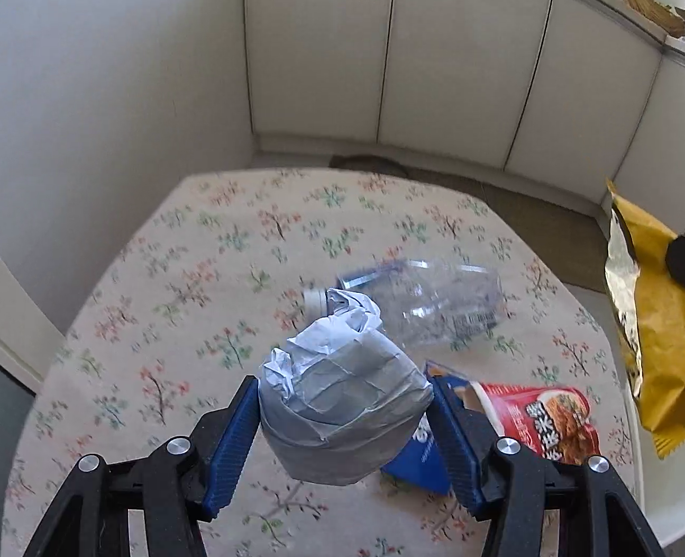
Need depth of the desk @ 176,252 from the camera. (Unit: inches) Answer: Looks like 13.3in.
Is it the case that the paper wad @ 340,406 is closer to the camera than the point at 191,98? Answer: yes
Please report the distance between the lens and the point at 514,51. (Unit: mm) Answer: That's 603mm.
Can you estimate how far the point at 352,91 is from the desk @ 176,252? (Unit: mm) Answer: ~708mm
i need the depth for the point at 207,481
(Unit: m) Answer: Depth: 0.061m.
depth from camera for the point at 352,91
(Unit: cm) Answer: Roughly 80.5cm from the viewpoint.
